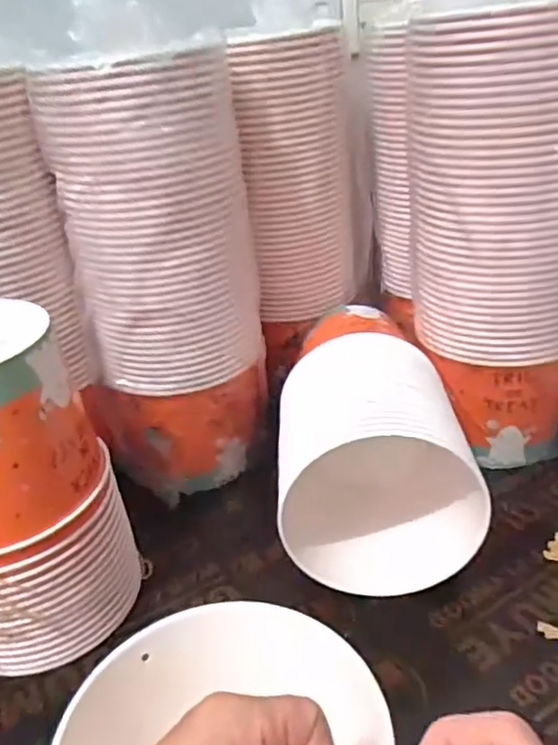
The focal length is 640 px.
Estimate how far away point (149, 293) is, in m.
0.550
